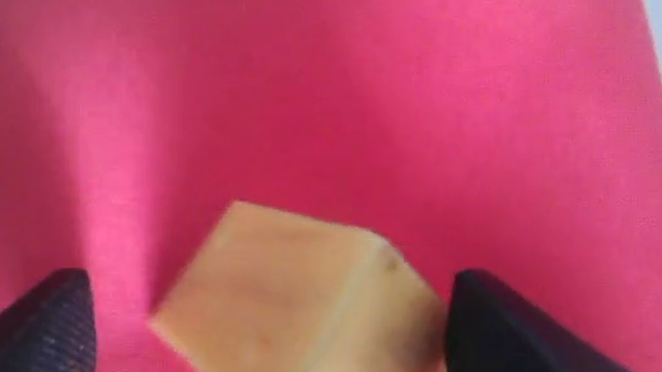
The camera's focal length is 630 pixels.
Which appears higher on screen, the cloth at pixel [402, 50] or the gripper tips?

the cloth at pixel [402, 50]

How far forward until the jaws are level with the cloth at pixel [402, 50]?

0.046 m

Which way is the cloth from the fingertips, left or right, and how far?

right by 0.031 m

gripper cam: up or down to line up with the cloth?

up

